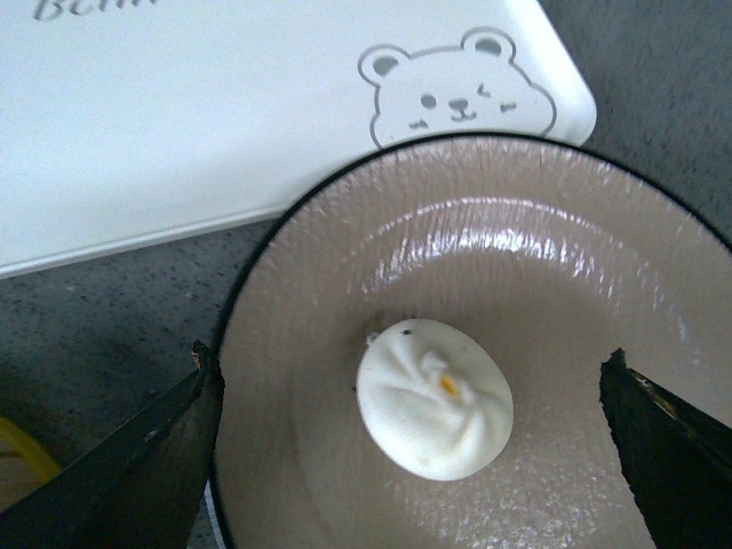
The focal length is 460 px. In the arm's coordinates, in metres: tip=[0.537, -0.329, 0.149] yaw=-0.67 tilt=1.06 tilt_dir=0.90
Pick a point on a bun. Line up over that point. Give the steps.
Bun: at (435, 398)
Where the gripper would land: (386, 437)
Offset right in the image ~ 0.016 m
Offset up in the image ~ 0.012 m
Image right, in the arm's axes = (cos(yaw), sin(yaw)) = (cos(-0.67), sin(-0.67)) = (0.784, -0.621)
Image up, in the arm's axes = (-sin(yaw), cos(yaw)) = (0.621, 0.784)
Move = offset right * image right + offset up * image up = 0.016 * (0.784, -0.621) + 0.012 * (0.621, 0.784) = (0.020, -0.001) m
Target = tip + move = (0.537, -0.329) + (0.020, -0.001) = (0.557, -0.330) m
Distance to move = sqrt(0.020**2 + (-0.001)**2) = 0.02002 m
Already lined up (within 0.02 m)? 0.02002 >= 0.02, so no
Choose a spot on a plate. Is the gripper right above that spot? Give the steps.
Plate: at (538, 229)
Where the gripper would land: (386, 437)
Offset right in the image ~ 0.066 m
Offset up in the image ~ 0.086 m
Image right, in the arm's axes = (cos(yaw), sin(yaw)) = (cos(-0.67), sin(-0.67)) = (0.784, -0.621)
Image up, in the arm's axes = (-sin(yaw), cos(yaw)) = (0.621, 0.784)
Move = offset right * image right + offset up * image up = 0.066 * (0.784, -0.621) + 0.086 * (0.621, 0.784) = (0.105, 0.026) m
Target = tip + move = (0.537, -0.329) + (0.105, 0.026) = (0.642, -0.303) m
Distance to move = sqrt(0.105**2 + 0.026**2) = 0.108 m
Lined up (within 0.02 m)? 0.108 >= 0.02, so no
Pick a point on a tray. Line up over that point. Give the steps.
Tray: at (230, 127)
Where the gripper would land: (386, 437)
Offset right in the image ~ -0.082 m
Offset up in the image ~ 0.168 m
Image right, in the arm's axes = (cos(yaw), sin(yaw)) = (cos(-0.67), sin(-0.67)) = (0.784, -0.621)
Image up, in the arm's axes = (-sin(yaw), cos(yaw)) = (0.621, 0.784)
Move = offset right * image right + offset up * image up = -0.082 * (0.784, -0.621) + 0.168 * (0.621, 0.784) = (0.040, 0.183) m
Target = tip + move = (0.537, -0.329) + (0.040, 0.183) = (0.577, -0.146) m
Distance to move = sqrt(0.040**2 + 0.183**2) = 0.187 m
Already lined up (within 0.02 m)? 0.187 >= 0.02, so no
